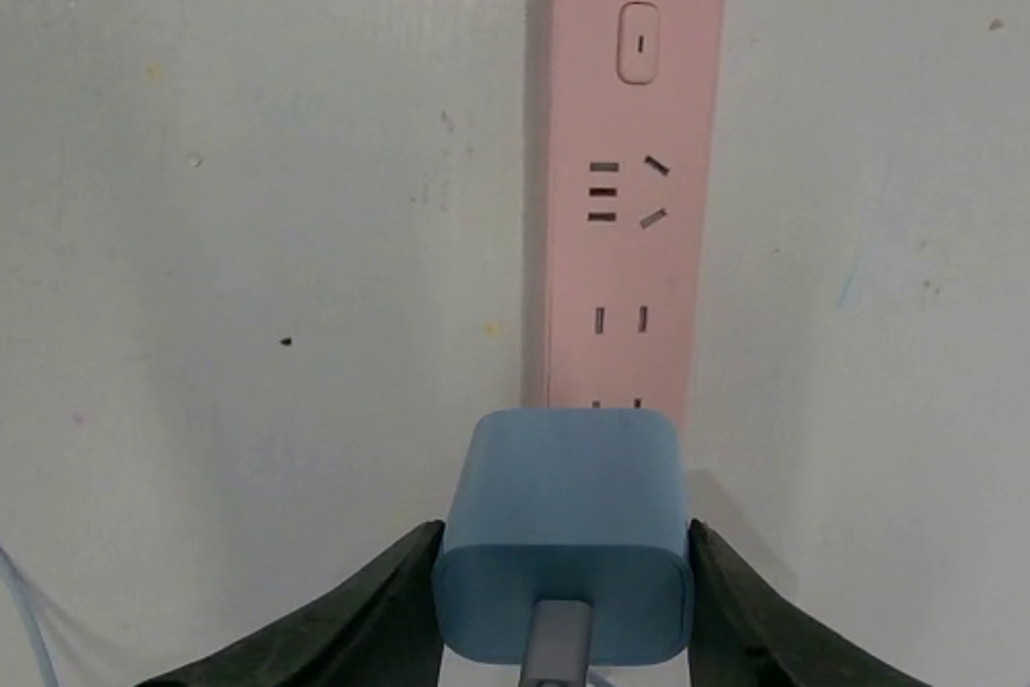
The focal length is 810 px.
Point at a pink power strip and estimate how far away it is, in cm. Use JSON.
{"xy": [626, 17], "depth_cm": 19.3}
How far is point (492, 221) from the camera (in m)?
0.23
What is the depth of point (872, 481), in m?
0.31
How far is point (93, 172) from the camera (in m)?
0.20
